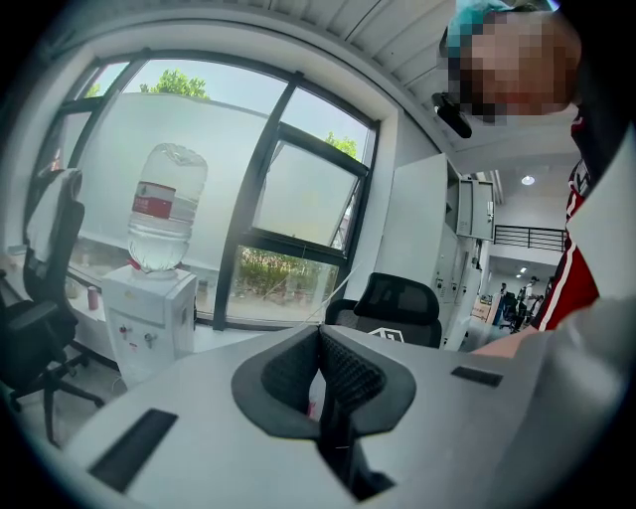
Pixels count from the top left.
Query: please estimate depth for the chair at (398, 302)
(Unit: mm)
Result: 533mm
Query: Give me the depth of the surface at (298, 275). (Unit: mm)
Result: 1277mm
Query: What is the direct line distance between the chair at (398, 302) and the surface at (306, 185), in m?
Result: 1.146m
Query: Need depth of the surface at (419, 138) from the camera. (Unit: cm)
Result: 129.0cm
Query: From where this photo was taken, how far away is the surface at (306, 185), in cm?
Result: 125.3cm
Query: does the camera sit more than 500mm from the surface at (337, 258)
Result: yes
